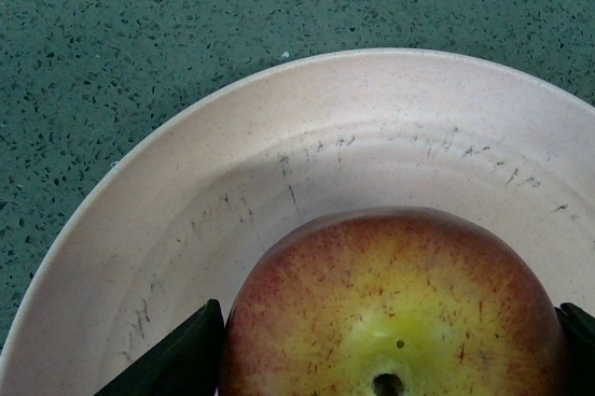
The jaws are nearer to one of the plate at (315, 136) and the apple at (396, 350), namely the apple.
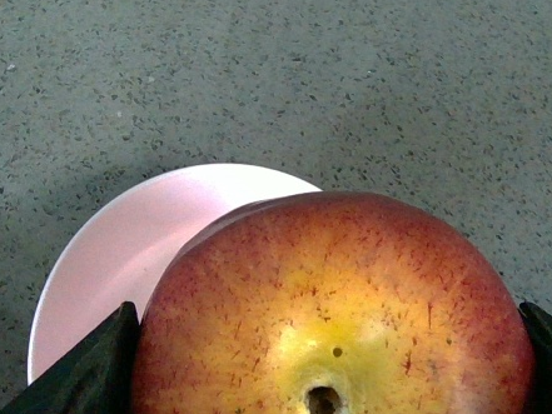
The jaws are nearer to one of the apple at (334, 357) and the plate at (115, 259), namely the apple.
